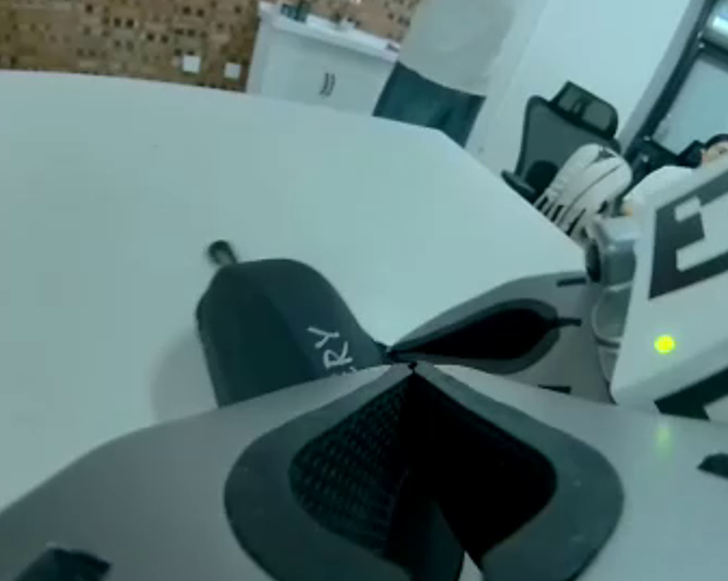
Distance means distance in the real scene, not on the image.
The spot at (381,55) and the spot at (292,72) are forty-seven centimetres apart.
The spot at (271,52) and the spot at (657,5) are two hundred twenty centimetres apart.
The spot at (513,271) and the spot at (169,195) are thirty-two centimetres apart.
The estimated depth of the spot at (331,206) from the camera is thirty centimetres.
Between the spot at (381,55) and the spot at (513,271), the one more in the foreground is the spot at (513,271).
In this photo, of the spot at (292,72) and the spot at (169,195), the one closer to the camera is the spot at (169,195).
The distance from the camera to the spot at (657,5) is ninety-four centimetres.
The spot at (271,52) is at a depth of one hundred twenty-three centimetres.
